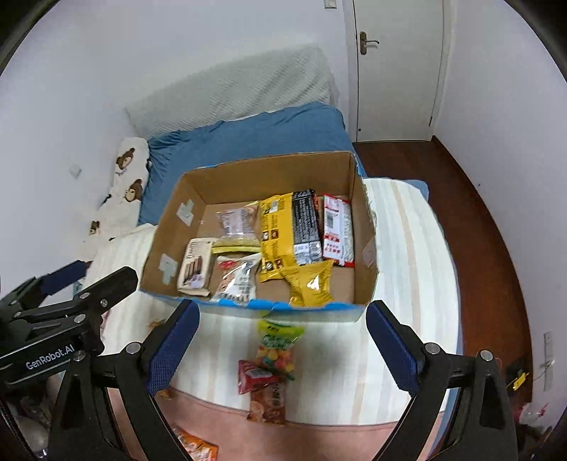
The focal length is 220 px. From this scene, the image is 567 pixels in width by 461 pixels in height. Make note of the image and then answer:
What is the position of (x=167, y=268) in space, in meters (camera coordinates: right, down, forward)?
(-0.222, 0.055, 0.376)

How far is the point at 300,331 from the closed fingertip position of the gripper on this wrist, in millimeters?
206

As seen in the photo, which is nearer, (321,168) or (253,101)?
(321,168)

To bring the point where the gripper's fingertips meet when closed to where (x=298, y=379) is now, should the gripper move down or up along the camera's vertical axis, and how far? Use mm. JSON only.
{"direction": "down", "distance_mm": 174}

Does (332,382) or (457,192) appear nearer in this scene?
(332,382)

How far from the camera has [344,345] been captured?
0.290 metres

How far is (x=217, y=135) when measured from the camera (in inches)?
50.94

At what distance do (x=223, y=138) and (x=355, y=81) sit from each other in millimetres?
1025

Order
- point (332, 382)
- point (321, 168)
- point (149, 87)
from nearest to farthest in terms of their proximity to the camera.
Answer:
1. point (332, 382)
2. point (321, 168)
3. point (149, 87)

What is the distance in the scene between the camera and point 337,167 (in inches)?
13.63

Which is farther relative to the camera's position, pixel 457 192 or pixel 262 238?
pixel 457 192

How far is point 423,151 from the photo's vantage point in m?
1.503

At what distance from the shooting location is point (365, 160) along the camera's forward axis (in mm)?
1538

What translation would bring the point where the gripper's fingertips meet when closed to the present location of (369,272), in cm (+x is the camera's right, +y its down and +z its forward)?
(10.2, 0.2, 11.5)

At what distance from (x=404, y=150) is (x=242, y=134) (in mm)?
1311

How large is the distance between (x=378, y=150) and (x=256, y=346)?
1.763 metres

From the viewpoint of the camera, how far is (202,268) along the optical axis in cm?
37.9

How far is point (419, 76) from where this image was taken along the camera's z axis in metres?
1.070

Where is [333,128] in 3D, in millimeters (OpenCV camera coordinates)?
(274, -609, 1071)

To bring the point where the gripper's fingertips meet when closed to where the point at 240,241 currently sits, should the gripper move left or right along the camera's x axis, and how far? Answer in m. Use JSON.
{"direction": "left", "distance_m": 0.078}

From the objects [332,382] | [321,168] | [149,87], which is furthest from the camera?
[149,87]

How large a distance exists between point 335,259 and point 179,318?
28.3 cm

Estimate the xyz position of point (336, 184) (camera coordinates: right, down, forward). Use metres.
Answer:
(0.095, -0.099, 0.379)

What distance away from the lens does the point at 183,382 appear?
302 mm

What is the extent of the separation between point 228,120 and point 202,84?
349mm

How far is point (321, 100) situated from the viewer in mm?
1273

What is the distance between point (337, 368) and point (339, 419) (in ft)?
0.287
